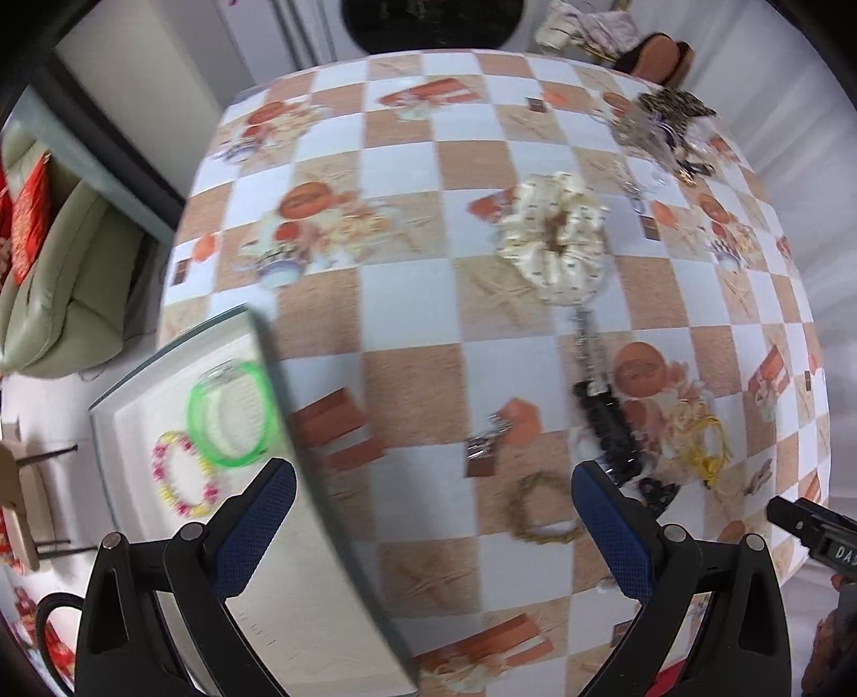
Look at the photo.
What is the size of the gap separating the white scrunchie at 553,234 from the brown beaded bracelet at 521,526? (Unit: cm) 11.6
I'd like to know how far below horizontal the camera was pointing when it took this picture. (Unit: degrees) 77
